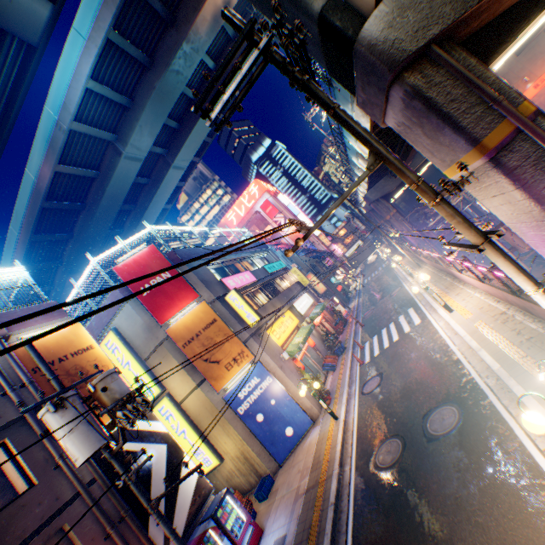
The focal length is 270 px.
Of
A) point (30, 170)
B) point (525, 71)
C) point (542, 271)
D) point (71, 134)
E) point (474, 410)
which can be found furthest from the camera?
point (525, 71)

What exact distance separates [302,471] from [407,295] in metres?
14.8

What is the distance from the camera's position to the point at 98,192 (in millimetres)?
23578

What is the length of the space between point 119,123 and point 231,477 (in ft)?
82.9

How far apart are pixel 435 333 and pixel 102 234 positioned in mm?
28850

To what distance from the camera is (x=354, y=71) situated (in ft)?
27.4

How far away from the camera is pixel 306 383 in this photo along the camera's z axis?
53.2 feet

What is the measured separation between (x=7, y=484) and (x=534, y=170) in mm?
16911

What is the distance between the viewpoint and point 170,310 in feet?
49.4

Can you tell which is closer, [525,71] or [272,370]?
[272,370]

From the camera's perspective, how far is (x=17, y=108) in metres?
16.9

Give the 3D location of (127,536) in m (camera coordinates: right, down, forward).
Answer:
(-4.43, 8.04, 8.31)

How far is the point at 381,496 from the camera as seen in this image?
7.72m

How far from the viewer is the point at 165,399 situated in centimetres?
1455

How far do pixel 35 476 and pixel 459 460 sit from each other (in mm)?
11660

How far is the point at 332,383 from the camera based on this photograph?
57.1ft

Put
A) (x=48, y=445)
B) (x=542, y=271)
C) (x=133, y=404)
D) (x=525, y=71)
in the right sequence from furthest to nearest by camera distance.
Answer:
(x=525, y=71) → (x=542, y=271) → (x=48, y=445) → (x=133, y=404)

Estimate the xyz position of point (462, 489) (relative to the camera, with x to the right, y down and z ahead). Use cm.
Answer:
(430, 490, 616)

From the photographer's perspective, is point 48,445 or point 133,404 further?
point 48,445

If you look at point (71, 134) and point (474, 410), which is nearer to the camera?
point (474, 410)

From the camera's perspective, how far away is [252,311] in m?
16.3

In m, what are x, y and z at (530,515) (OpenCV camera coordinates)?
(4.63, 4.35, 4.88)

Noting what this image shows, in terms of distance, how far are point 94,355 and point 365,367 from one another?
1385 centimetres
